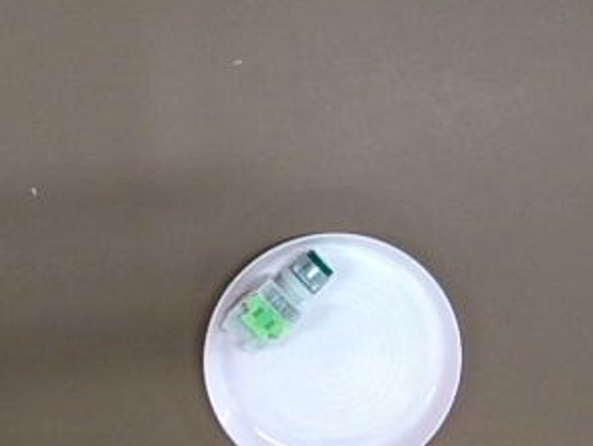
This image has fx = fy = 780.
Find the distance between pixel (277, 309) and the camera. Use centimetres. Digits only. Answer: 53.7
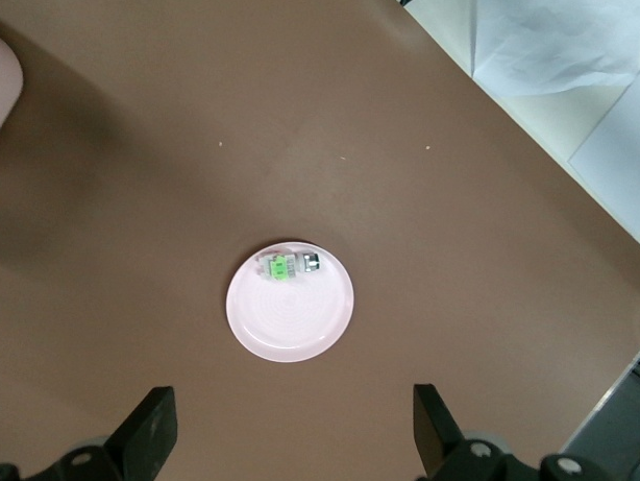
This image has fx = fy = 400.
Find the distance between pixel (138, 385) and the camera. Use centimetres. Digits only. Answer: 58.1
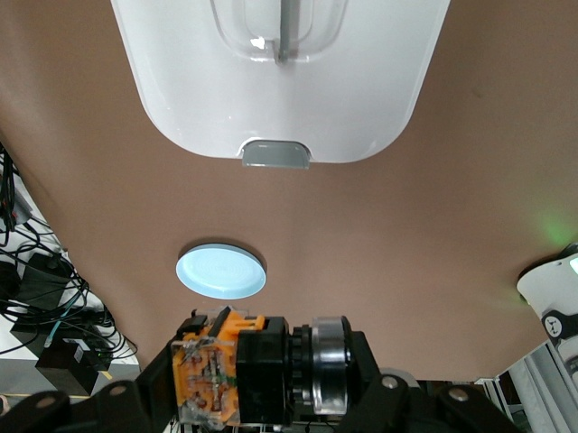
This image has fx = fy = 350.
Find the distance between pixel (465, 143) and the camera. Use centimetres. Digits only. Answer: 50.5
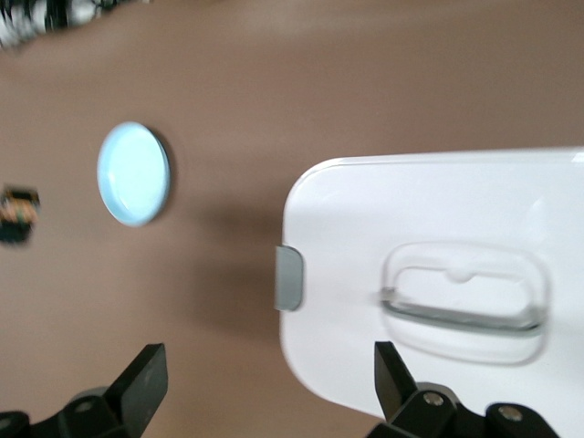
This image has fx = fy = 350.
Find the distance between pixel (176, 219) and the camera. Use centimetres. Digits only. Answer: 63.5
